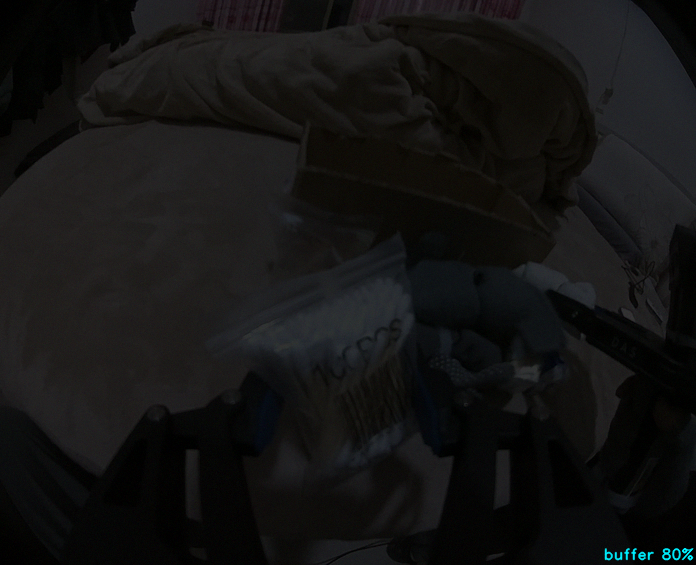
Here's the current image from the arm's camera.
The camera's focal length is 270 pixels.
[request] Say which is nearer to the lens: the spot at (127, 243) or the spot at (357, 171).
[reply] the spot at (127, 243)
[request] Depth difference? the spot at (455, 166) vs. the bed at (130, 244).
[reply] ~4.1in
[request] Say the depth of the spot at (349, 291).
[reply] ~3.9in
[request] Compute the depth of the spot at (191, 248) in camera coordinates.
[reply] ~6.9in
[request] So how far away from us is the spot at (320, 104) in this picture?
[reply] ~13.3in
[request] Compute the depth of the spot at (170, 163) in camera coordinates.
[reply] ~10.2in
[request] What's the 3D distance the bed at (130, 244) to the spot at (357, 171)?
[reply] ~9.0in
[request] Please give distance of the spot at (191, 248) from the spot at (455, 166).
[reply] ~11.0in
